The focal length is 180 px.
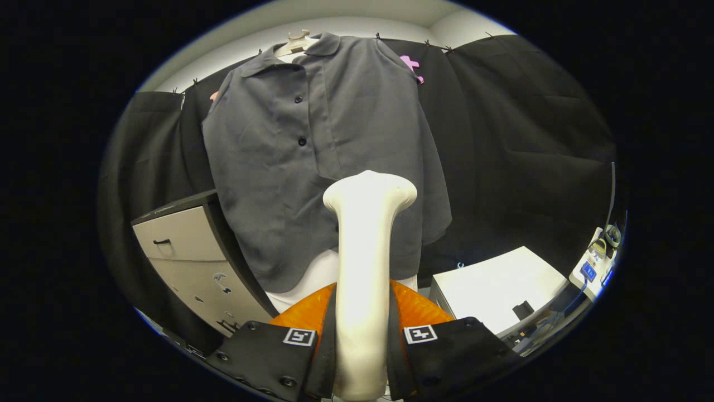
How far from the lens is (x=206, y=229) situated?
0.897ft

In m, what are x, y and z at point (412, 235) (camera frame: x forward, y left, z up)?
(0.307, -0.089, -0.055)

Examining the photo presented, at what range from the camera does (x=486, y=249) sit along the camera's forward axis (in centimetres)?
102.9

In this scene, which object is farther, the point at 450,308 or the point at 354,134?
the point at 450,308

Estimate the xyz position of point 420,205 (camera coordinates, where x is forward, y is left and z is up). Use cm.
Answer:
(30.0, -10.0, 0.7)

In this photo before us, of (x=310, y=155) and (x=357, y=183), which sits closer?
(x=357, y=183)

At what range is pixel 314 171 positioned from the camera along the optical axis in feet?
0.887

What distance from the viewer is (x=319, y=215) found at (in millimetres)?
295

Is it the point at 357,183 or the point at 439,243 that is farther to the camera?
the point at 439,243

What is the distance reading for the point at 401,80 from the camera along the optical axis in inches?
9.25

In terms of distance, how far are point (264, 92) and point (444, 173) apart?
0.985 metres

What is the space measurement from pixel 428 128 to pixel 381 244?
282mm

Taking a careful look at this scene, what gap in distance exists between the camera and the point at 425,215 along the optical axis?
0.349m

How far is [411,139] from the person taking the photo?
26.3 centimetres

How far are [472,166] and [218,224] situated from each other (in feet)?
3.980

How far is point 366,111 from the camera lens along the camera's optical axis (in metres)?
0.264

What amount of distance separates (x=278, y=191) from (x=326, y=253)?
14.9cm

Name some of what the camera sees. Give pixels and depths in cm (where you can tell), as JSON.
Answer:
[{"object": "white desk", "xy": [496, 279], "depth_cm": 48.7}, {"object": "grey shirt", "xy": [312, 151], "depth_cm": 26.9}, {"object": "cream-coloured garment steamer", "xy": [365, 268], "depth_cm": 10.5}, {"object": "pale hanger", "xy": [298, 40]}, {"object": "drawer cabinet", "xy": [184, 245]}]
